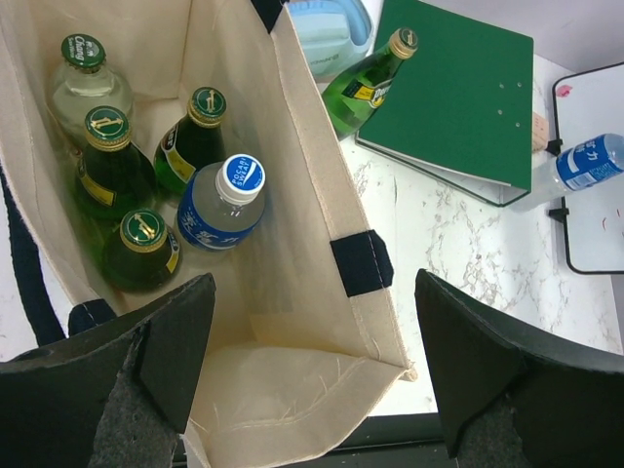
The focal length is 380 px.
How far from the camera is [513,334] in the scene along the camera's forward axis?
3.36 inches

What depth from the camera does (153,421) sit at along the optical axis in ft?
0.310

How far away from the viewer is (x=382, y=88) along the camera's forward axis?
1.429ft

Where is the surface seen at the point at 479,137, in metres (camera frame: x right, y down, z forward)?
(0.252, -0.152, 0.593)

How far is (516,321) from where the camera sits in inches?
3.77

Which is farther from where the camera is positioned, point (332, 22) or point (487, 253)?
point (487, 253)

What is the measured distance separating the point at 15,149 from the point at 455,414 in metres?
0.208

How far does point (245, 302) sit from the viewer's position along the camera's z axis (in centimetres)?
42.6

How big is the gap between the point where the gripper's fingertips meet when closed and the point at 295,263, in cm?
14.2

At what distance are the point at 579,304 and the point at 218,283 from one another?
2.133 ft

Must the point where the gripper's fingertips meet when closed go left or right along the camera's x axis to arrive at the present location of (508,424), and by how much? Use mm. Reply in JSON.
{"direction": "right", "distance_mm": 40}

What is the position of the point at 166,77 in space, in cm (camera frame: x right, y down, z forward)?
(-15.9, -16.6, 39.9)

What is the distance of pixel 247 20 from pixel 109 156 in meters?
0.136

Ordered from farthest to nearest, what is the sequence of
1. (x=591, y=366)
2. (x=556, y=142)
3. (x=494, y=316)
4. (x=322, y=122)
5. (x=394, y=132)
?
(x=556, y=142)
(x=394, y=132)
(x=322, y=122)
(x=494, y=316)
(x=591, y=366)

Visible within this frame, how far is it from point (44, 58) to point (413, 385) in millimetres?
527

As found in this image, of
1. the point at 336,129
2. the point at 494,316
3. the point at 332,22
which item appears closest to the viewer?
the point at 494,316

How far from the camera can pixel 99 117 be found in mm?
243

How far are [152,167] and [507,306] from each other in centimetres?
56.4

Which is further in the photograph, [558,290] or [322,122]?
[558,290]

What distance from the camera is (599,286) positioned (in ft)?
2.386

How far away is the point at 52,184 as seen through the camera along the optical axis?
7.98 inches

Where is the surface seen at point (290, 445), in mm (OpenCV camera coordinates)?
(-14, 110, 199)

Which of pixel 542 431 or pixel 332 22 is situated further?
pixel 332 22

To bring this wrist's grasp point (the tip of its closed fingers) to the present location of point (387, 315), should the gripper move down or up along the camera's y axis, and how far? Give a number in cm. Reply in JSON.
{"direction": "down", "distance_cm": 3.0}

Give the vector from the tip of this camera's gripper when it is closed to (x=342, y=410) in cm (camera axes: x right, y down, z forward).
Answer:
(1.6, 8.3, 7.1)

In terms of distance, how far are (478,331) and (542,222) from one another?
0.718 meters

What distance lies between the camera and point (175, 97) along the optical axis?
448mm
